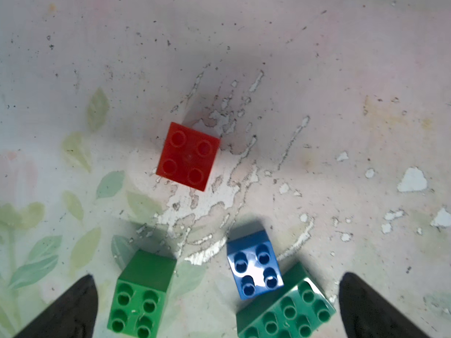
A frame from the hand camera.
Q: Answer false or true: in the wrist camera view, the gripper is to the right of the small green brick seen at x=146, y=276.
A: true
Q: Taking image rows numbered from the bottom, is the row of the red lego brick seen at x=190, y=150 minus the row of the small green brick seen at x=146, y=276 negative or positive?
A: positive
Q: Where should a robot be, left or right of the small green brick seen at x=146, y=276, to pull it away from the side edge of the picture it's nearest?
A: right
